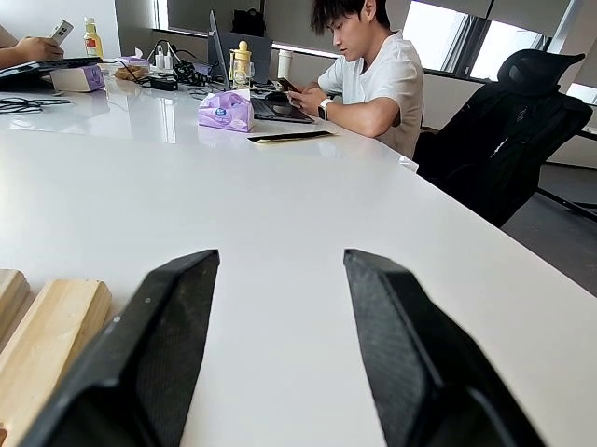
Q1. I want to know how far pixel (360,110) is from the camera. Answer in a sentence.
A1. I'd estimate 0.798 m.

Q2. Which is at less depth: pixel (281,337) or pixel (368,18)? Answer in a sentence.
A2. It looks like pixel (281,337) is nearer.

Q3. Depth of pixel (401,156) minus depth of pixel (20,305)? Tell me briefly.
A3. Looks like 0.458 m.

